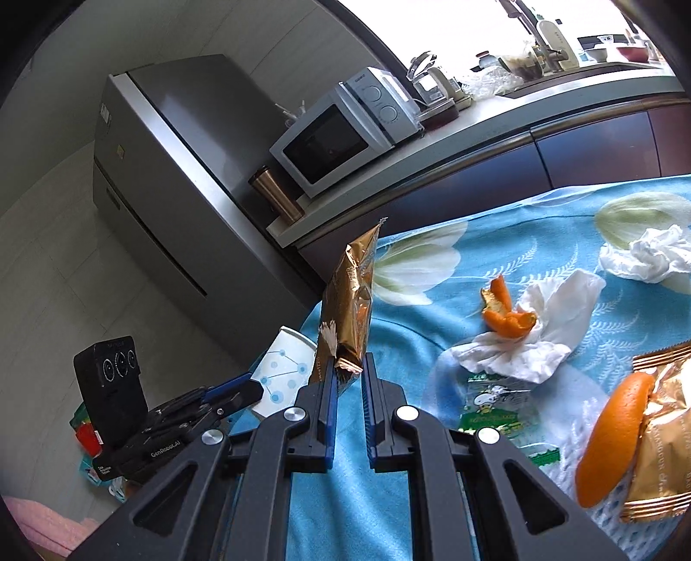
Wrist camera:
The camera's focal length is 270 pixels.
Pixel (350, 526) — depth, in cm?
approx. 13.4 cm
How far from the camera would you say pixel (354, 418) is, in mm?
approx. 218 mm
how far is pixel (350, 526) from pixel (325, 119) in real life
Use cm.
approx. 85.5 cm
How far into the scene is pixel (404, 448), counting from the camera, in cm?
approx. 6.6 cm
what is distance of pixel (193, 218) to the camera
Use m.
approx. 0.743 m
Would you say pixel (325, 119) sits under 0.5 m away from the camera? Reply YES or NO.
NO
